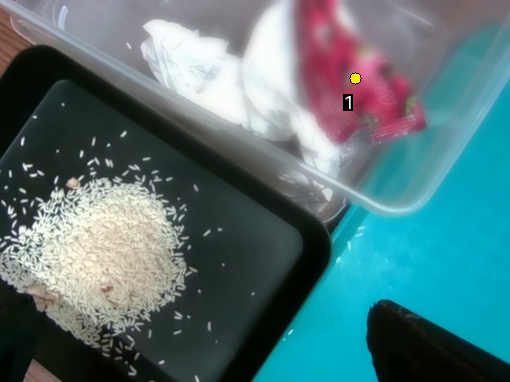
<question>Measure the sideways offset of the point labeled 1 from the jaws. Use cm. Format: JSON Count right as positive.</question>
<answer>{"right_cm": 9}</answer>
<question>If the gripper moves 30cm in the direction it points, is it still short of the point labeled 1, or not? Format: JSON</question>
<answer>{"answer": false}</answer>
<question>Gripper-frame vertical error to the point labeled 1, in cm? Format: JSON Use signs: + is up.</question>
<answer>{"up_cm": 4}</answer>
